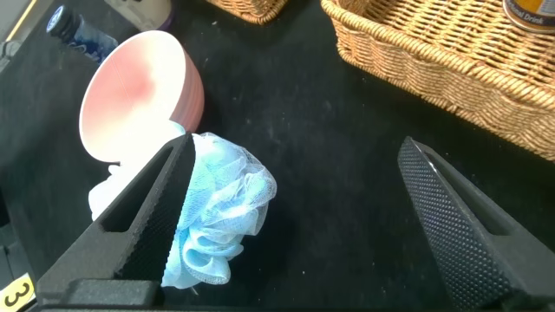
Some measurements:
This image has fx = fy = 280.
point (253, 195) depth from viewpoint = 22.3 centimeters
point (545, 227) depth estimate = 18.4 centimeters
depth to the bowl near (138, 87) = 35.1 centimeters
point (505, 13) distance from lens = 22.5 centimeters
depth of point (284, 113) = 29.3 centimeters
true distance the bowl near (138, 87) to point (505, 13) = 38.0 centimeters
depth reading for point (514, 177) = 19.9 centimeters
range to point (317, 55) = 29.6 centimeters
